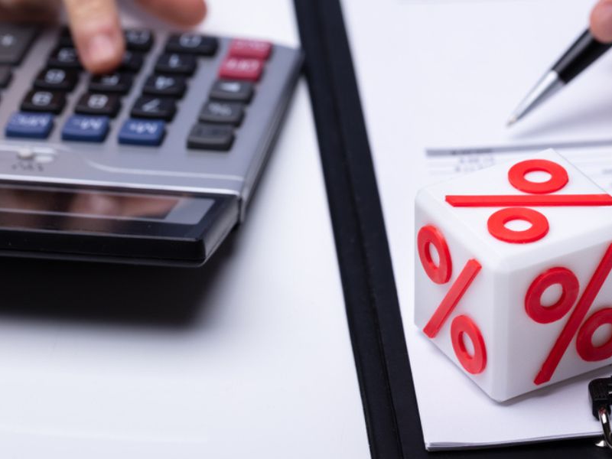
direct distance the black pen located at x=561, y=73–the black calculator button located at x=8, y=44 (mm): 174
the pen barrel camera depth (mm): 475
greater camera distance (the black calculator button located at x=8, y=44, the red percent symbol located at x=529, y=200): black calculator button
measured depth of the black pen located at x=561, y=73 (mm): 473
